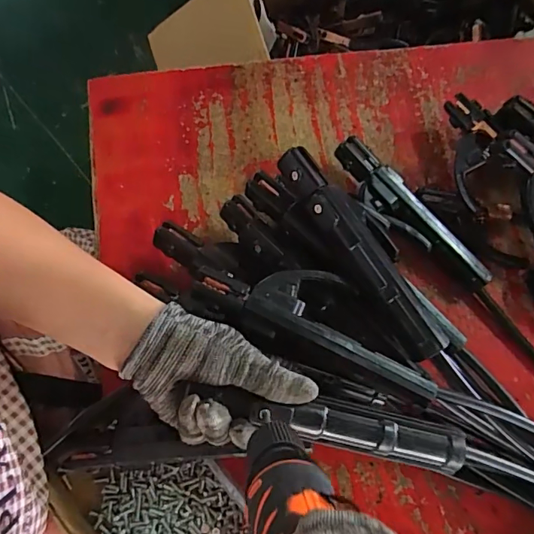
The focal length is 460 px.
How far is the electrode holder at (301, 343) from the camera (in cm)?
35.5
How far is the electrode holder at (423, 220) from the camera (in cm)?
46.7
